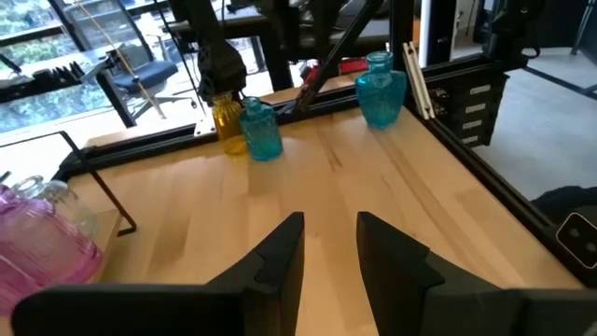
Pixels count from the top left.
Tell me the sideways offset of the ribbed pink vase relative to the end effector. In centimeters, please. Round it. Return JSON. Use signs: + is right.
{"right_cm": -27}
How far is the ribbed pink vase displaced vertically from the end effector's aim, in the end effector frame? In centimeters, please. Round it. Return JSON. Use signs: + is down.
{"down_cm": 14}
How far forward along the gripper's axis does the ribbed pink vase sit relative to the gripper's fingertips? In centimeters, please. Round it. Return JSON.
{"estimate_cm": 17}
